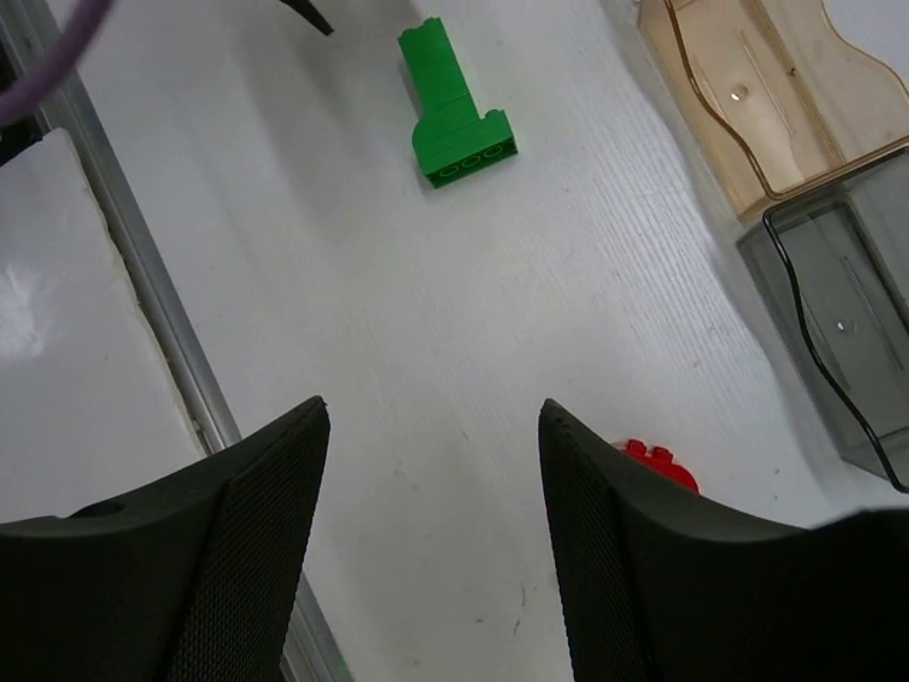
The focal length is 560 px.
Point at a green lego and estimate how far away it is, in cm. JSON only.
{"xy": [456, 142], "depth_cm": 36.0}
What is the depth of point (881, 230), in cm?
33.1
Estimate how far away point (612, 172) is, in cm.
37.1
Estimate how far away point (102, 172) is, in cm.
45.4
